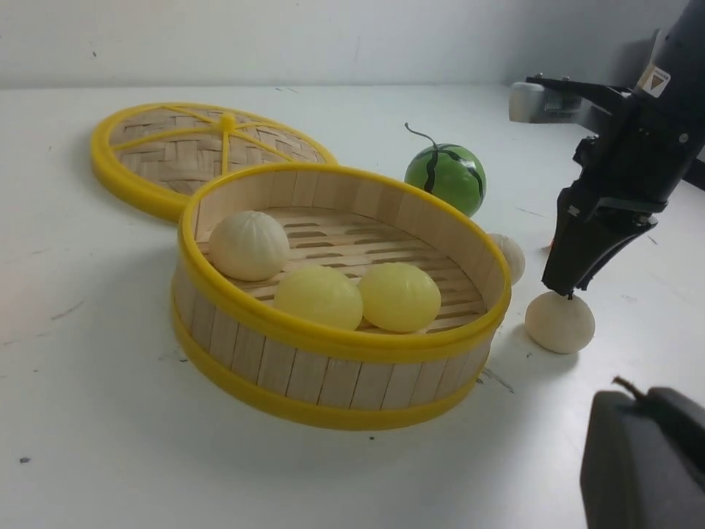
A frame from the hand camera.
Distance, the point at (240, 120) to the point at (97, 246)? (Unit: mm) A rough figure will do. Just the number.
234

Estimate depth: the point at (703, 491). (Unit: mm) A rough figure will do. Just the number.
85

What is the distance between the camera and the point at (533, 186)? (Unit: mm) A rough figure will do. Just the number.
769

Please report the distance between the lens and the point at (340, 451). (Unit: mm) A rough figure will do. Just the number.
368

What's the depth to the point at (240, 120)? (Unit: mm) A rough figure will do. Just the number.
664

Estimate the camera's range to the point at (97, 246). (Unit: mm) A rough figure will do. Just the number.
482

How far does the point at (580, 325) lie from the point of view of this shot? (Unit: mm) A rough figure will do. Just the number.
482

